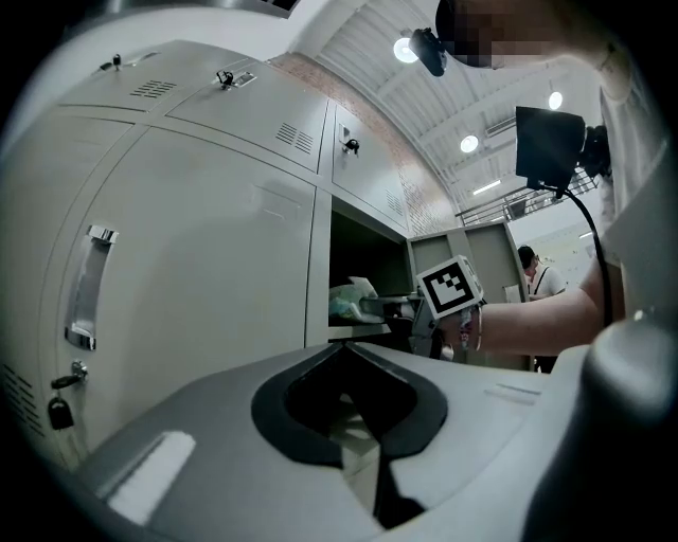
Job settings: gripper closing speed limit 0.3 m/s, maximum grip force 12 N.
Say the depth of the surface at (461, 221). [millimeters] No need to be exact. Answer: Approximately 4195 millimetres
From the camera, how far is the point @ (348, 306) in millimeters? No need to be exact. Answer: Approximately 285 millimetres
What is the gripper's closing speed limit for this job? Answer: The gripper's closing speed limit is 0.3 m/s.
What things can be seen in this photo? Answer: In view are grey lockers with keys and a silver handle, an open compartment holding a pale item, a marker cube, a black gripper, people, a brick wall and ceiling lights.
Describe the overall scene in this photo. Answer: A wide-angle view shows a bank of grey metal lockers, with one compartment open. A person reaches toward the open compartment with a handheld device that carries a black and white marker, and a pale, crinkled item sits inside. Behind them is a bright room with a high white ceiling, round lights and another person in the background.
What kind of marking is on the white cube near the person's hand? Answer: A black and white square fiducial marker
